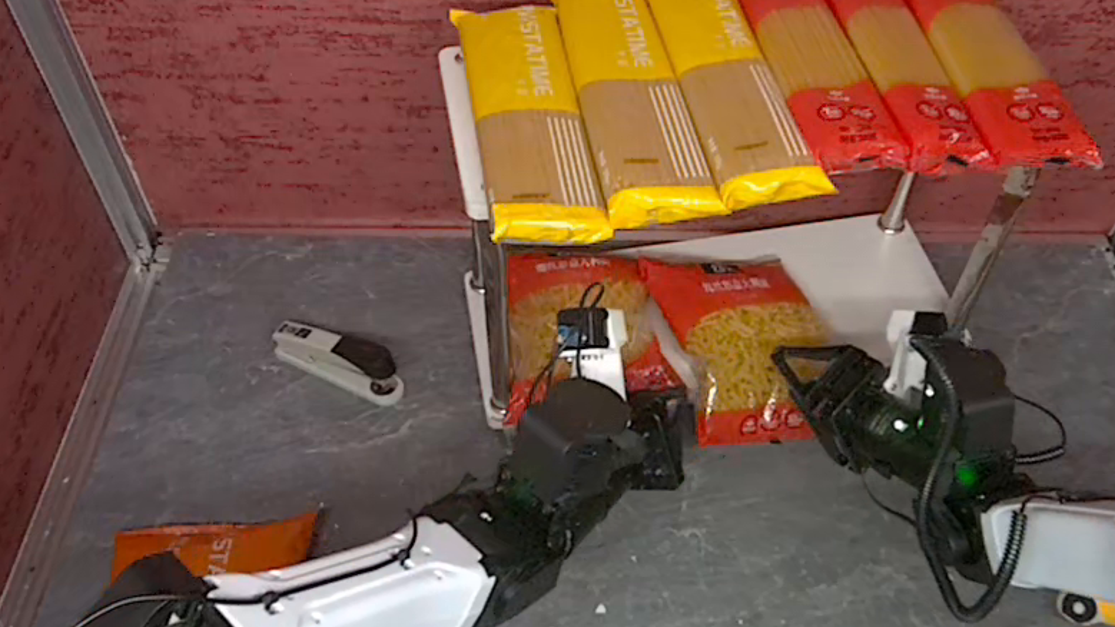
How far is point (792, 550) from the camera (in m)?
0.981
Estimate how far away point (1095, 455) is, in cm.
105.1
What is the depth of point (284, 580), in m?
0.526
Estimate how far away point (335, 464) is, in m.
1.042
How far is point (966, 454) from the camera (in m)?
0.759
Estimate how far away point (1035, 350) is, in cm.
113.8
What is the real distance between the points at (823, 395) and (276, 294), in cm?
63.9
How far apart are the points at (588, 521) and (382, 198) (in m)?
0.649
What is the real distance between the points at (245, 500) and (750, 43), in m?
0.639
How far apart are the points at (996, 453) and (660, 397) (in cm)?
25.1
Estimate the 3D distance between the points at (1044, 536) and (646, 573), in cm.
39.9
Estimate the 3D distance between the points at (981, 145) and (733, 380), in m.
0.314
